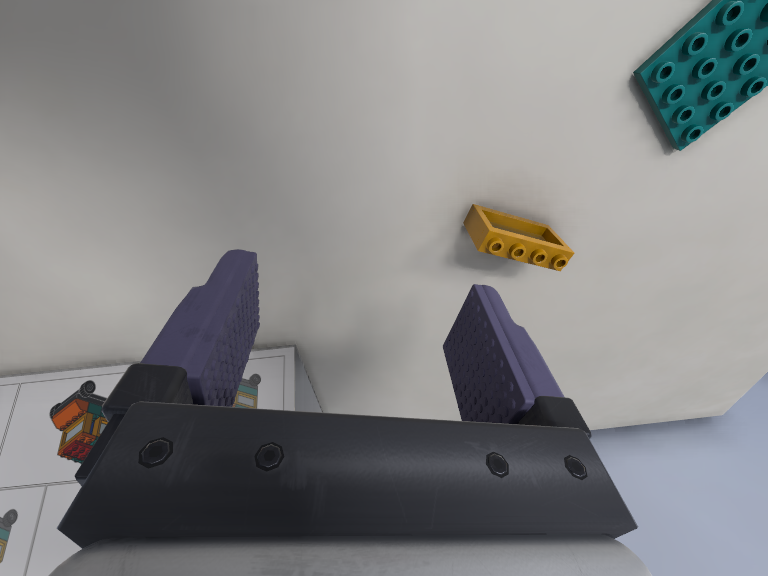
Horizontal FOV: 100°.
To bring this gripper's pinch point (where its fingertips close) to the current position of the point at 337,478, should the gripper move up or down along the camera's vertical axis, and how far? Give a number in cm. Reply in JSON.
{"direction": "down", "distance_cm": 2.6}

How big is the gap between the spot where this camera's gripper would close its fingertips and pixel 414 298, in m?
0.15

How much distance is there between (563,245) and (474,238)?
60 millimetres

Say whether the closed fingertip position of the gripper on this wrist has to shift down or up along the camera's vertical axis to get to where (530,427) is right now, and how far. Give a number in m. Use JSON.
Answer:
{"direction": "down", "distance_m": 0.024}

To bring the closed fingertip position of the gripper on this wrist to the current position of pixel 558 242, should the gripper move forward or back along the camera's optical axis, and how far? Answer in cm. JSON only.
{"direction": "forward", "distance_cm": 9.0}

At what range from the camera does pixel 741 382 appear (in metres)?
0.40

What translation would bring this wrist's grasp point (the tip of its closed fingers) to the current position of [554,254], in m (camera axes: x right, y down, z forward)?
(0.120, -0.029, 0.080)

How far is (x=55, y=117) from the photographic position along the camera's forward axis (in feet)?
0.59

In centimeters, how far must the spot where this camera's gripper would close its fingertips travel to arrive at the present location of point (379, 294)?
14.3

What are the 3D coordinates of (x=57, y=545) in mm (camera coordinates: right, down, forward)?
(-259, 204, 255)

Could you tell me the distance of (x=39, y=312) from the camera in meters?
0.27

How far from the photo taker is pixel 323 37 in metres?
0.16

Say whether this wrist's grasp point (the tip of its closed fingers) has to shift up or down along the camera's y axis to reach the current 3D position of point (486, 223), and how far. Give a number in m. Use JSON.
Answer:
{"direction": "up", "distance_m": 0.048}

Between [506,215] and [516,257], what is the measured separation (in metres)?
0.04

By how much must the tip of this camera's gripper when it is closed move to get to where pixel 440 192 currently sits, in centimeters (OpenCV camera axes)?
(4.7, -7.2, 8.9)

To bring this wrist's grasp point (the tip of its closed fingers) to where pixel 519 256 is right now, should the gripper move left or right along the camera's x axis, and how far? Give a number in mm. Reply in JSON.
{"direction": "right", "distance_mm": 95}

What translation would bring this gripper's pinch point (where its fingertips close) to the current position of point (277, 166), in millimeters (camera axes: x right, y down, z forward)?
(-59, -84, 72)

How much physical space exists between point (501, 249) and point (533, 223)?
0.05 m

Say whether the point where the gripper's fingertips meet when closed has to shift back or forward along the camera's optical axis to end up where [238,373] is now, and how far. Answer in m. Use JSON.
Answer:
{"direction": "back", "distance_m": 0.023}

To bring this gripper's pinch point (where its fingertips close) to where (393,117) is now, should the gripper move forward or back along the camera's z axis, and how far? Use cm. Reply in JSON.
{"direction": "forward", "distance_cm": 5.8}
